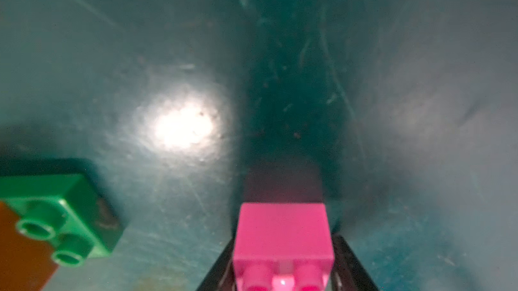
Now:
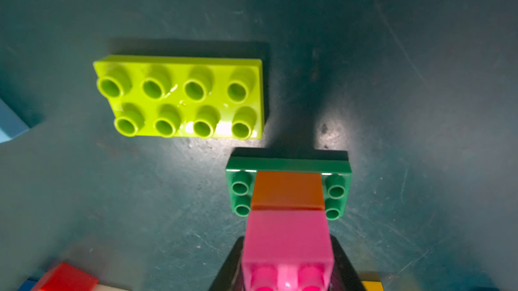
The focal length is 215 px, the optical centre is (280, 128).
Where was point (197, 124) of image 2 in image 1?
out of view
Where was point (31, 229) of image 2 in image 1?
out of view
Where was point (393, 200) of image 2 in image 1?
[201, 213]
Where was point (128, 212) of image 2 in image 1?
out of view
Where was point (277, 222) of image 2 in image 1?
moved
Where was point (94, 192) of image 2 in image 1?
out of view
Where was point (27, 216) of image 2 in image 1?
out of view
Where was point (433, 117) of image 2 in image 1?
[169, 78]
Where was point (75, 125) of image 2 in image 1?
out of view
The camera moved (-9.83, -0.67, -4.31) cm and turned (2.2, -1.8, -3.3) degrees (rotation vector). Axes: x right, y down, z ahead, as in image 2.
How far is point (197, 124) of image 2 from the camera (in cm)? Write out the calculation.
Same point in image 1: out of view, so can't triangulate
Depth ≈ 9.2 cm
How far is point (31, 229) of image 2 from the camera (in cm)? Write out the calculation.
Same point in image 1: out of view, so can't triangulate
Depth ≈ 15.8 cm
